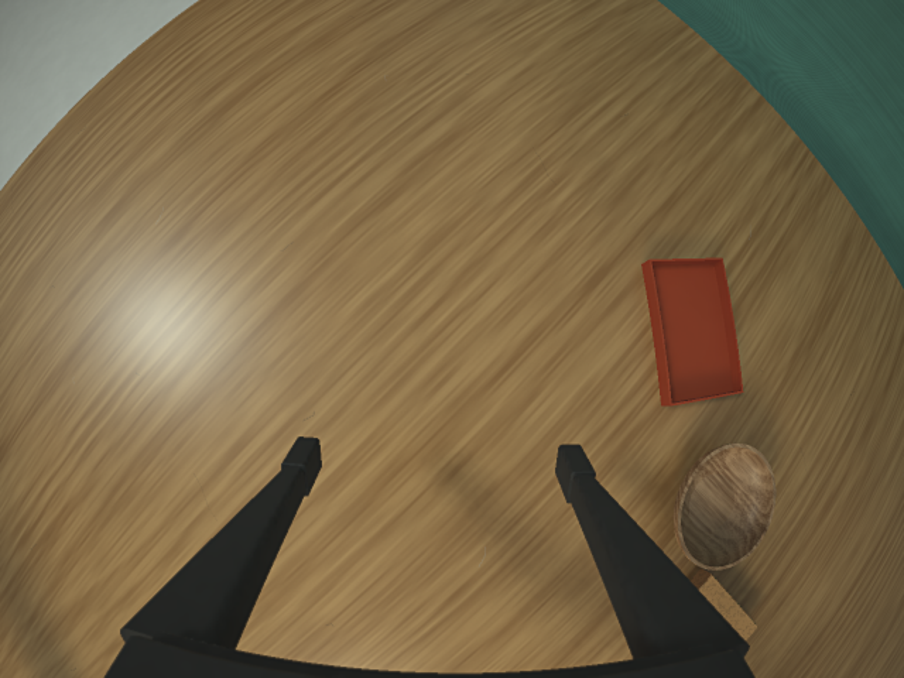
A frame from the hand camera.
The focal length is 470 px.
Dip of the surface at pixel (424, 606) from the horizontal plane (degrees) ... 0
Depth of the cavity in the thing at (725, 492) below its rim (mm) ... 22
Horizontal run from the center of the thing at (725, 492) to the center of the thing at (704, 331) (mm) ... 125
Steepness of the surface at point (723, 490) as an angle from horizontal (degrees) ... 0
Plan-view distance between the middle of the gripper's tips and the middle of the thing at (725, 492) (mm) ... 207
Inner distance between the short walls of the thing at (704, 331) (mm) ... 95
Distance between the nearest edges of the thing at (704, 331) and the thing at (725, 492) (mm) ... 33
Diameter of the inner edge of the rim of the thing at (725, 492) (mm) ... 84
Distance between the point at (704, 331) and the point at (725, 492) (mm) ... 118
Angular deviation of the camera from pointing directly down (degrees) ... 9
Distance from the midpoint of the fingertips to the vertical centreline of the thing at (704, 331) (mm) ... 195
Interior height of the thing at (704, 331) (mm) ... 10
